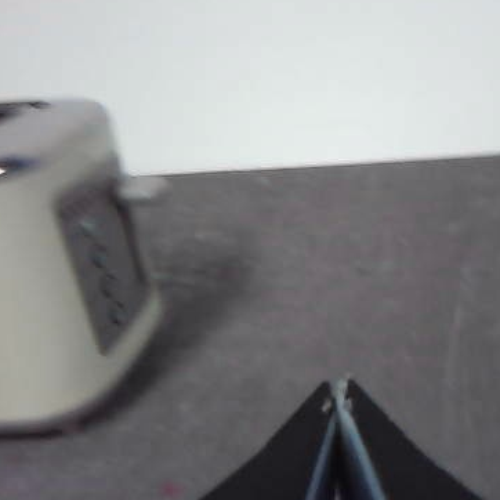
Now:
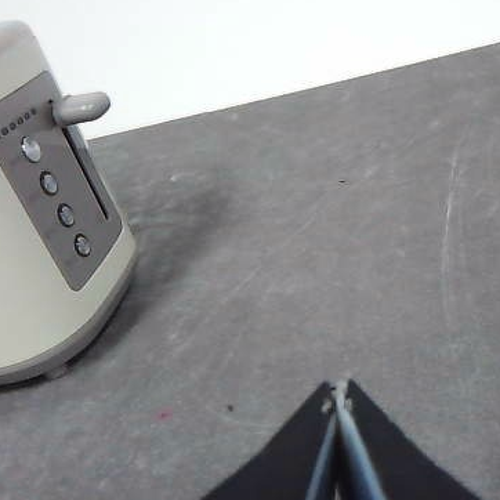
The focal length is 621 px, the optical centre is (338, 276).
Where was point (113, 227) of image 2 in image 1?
[145, 293]
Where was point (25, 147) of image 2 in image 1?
[84, 222]
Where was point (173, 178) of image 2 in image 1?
[198, 236]
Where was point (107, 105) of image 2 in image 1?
[162, 189]
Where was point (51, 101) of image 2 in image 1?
[113, 179]
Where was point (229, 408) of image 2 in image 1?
hidden
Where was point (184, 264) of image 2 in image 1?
[202, 332]
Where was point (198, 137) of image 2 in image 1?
[226, 196]
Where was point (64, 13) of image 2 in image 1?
[119, 61]
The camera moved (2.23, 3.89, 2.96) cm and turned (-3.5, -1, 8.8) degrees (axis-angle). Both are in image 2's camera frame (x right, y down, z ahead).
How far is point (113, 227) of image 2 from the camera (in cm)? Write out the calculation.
Same point in image 1: (145, 293)
Lens distortion: small
Corrected for the turn = (145, 293) rotated by (3.5, 1, -8.8) degrees = (159, 284)
Shift in y = 284 - 227 = 57 px
Pixels from centre = 284 - 276 = 8 px
Depth = (focal length * move down - pixels from centre * move ahead) / shift = (621 * 3.89 - 8 * 2.96) / 57 = (2415.69 - 23.68) / 57 = 2392.01 / 57 = 42.0 cm
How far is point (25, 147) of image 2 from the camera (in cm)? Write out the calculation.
Same point in image 1: (84, 222)
Lens distortion: small
Corrected for the turn = (84, 222) rotated by (3.5, 1, -8.8) degrees = (87, 223)
Shift in y = 223 - 147 = 76 px
Pixels from centre = 223 - 276 = -53 px
Depth = (focal length * move down - pixels from centre * move ahead) / shift = (621 * 3.89 - (-53) * 2.96) / 76 = (2415.69 - (-156.88)) / 76 = 2572.57 / 76 = 33.8 cm
